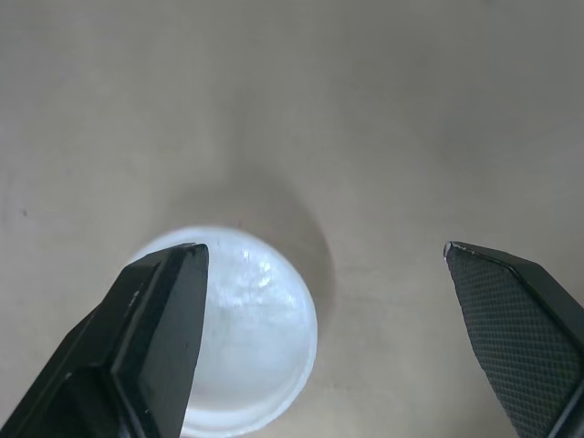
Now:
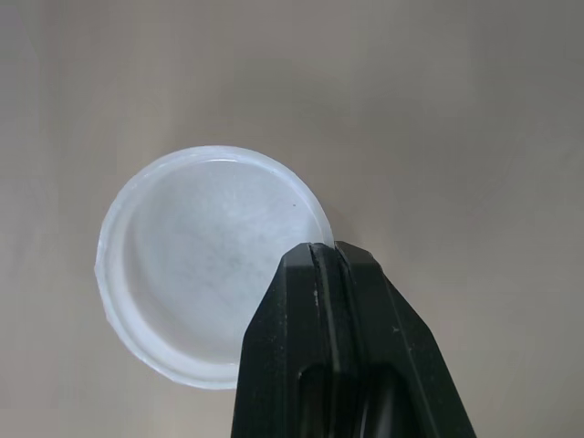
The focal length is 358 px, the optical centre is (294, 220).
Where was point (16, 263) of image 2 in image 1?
[4, 213]
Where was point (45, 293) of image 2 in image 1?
[36, 231]
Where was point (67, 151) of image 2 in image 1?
[11, 97]
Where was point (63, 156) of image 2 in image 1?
[9, 102]
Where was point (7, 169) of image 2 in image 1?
out of view
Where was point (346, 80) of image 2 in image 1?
out of view
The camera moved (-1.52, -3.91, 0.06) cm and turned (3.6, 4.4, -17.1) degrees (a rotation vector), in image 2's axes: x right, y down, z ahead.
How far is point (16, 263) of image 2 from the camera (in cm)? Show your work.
Match in image 1: (4, 213)
Lens distortion: small
Without the rotation = (4, 213) rotated by (-3.6, -4.4, 17.1) degrees = (-29, 141)
Shift in y = 141 − 263 = -122 px
Pixels from centre = 141 − 220 = -79 px
Depth = (focal length × move down − pixels from centre × move ahead) / shift = (358 × (-3.91) − (-79) × 0.06) / (-122) = (-1399.78 − (-4.74)) / (-122) = -1395.04 / (-122) = 11.4 cm
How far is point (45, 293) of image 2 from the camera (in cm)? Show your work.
Match in image 1: (36, 231)
Lens distortion: small
Without the rotation = (36, 231) rotated by (-3.6, -4.4, 17.1) degrees = (-2, 169)
Shift in y = 169 − 293 = -124 px
Pixels from centre = 169 − 220 = -51 px
Depth = (focal length × move down − pixels from centre × move ahead) / shift = (358 × (-3.91) − (-51) × 0.06) / (-124) = (-1399.78 − (-3.06)) / (-124) = -1396.72 / (-124) = 11.3 cm
